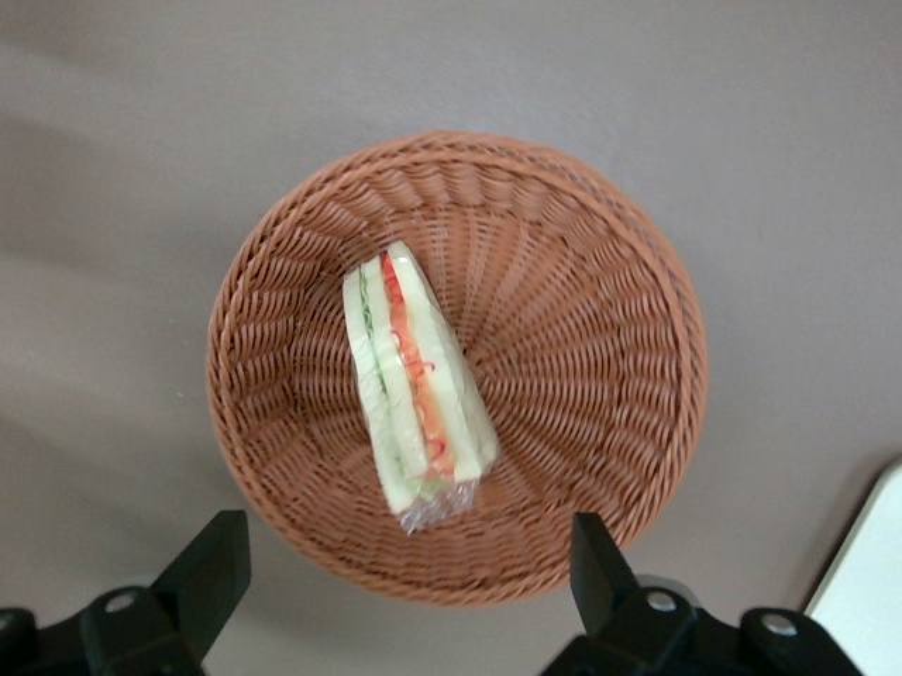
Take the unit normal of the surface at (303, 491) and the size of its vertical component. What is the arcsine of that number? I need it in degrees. 32°.
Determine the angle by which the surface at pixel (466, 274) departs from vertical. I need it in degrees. 86°.
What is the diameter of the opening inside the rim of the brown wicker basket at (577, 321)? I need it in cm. 27.4 cm.
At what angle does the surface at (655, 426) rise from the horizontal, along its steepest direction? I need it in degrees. 66°.
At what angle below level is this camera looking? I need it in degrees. 76°.
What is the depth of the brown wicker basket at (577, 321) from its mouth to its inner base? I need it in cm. 4.5 cm.
